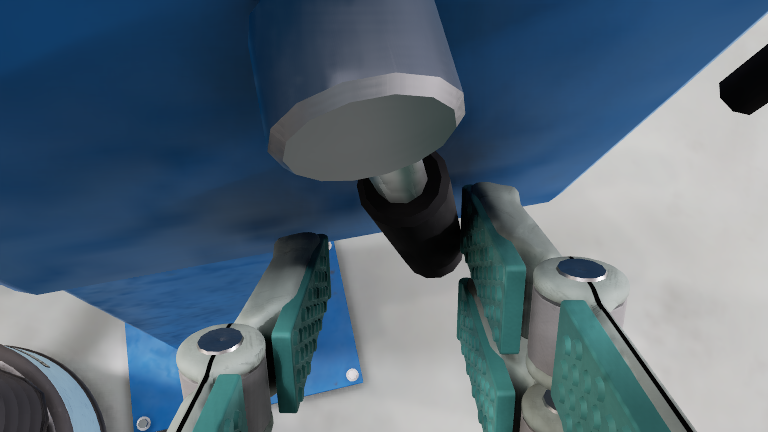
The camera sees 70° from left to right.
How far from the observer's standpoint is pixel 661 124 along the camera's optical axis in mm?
1644

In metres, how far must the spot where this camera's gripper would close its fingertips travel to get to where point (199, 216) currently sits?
0.05

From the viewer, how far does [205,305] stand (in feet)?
2.61

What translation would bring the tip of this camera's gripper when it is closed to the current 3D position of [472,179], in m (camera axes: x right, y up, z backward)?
(0.022, 0.029, -0.023)

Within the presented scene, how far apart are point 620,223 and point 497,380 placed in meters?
1.54

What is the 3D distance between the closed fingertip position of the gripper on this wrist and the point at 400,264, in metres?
1.26

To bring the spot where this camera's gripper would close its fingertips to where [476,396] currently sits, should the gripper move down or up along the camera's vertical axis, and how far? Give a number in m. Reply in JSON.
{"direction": "down", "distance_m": 0.021}

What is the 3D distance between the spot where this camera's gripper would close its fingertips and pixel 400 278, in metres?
1.25

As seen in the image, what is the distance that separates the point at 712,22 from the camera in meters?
0.10

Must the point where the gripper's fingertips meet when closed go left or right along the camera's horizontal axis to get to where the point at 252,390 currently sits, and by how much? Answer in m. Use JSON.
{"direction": "left", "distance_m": 0.025}

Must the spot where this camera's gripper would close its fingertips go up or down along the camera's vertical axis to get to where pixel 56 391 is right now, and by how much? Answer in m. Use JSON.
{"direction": "down", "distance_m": 0.293}

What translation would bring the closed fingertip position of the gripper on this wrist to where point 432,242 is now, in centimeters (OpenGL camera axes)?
(0.8, 1.3, 1.1)

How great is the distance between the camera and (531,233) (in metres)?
0.11

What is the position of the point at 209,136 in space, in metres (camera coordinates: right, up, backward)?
(-0.031, 0.014, -0.098)

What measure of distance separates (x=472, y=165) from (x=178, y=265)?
91 mm

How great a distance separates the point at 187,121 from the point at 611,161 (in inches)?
64.59

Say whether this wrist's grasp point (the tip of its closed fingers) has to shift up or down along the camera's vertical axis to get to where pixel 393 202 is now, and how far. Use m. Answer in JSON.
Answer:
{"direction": "up", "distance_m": 0.022}

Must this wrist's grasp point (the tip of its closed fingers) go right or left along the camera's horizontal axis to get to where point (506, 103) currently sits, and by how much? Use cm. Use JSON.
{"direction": "right", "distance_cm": 2.3}

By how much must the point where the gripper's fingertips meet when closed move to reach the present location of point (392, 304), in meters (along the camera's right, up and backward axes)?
(0.018, -0.198, -1.220)

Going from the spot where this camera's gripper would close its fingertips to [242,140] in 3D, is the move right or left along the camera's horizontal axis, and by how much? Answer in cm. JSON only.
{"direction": "left", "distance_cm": 2.9}
